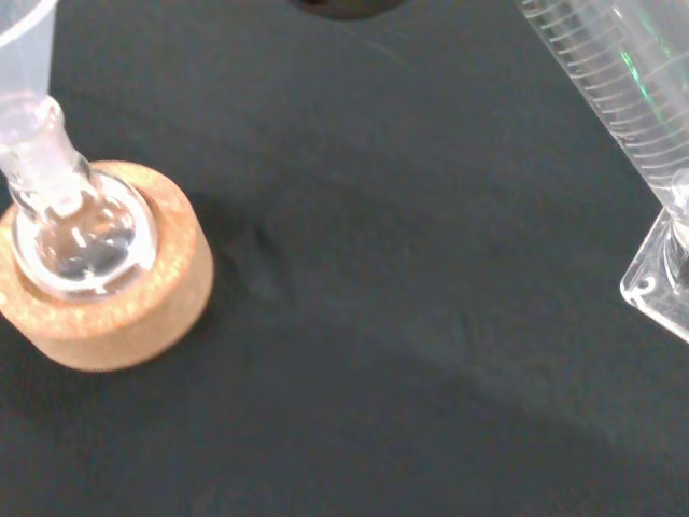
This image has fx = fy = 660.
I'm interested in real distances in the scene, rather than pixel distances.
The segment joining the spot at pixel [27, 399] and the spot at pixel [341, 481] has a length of 13.2cm.
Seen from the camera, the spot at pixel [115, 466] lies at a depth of 25.2cm.
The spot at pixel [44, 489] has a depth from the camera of 24.8cm.
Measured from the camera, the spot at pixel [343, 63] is 34.6cm away.
